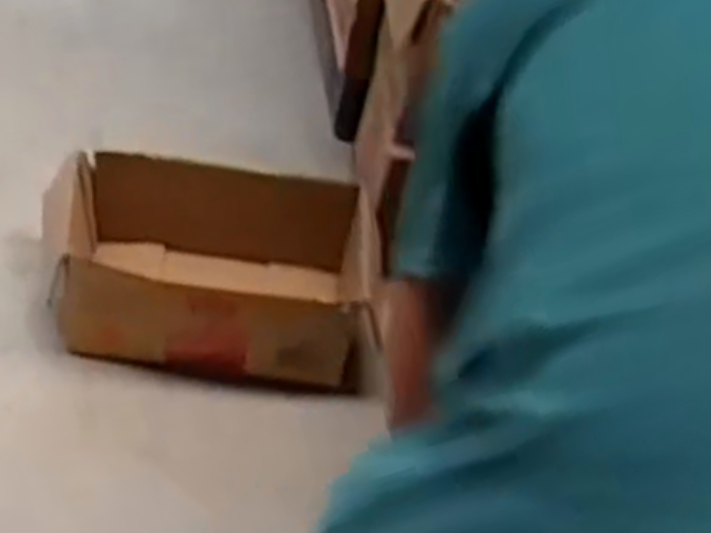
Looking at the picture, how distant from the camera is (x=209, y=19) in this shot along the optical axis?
7.511ft

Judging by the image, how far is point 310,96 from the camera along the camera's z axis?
220.4 centimetres

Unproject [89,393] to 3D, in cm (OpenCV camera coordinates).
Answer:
(-37.8, 18.2, 163.6)

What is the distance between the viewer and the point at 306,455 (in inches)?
60.78

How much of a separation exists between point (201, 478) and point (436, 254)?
81.8 centimetres

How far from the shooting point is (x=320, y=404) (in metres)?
1.612

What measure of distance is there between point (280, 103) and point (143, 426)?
81.9 centimetres

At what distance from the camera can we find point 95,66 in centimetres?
216.4

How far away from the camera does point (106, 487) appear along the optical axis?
1.531m

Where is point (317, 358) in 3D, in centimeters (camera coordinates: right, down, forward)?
(-5.3, 12.4, 157.9)

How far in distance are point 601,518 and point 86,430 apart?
4.043ft

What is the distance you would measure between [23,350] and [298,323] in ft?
1.358

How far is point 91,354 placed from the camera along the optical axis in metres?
1.663

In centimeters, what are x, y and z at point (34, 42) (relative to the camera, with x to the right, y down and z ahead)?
(-59.0, -41.3, 210.6)

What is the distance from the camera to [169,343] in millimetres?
1636

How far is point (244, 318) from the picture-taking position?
5.172 feet

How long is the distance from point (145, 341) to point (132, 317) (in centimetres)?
4.4
